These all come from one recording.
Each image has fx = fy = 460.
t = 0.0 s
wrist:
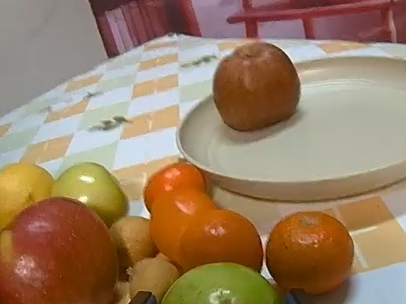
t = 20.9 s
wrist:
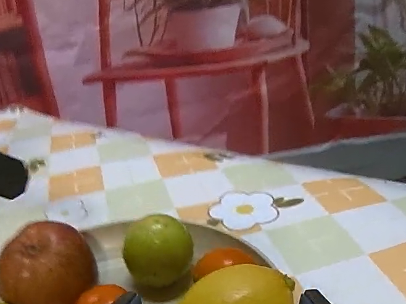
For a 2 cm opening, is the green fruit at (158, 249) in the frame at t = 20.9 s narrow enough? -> No.
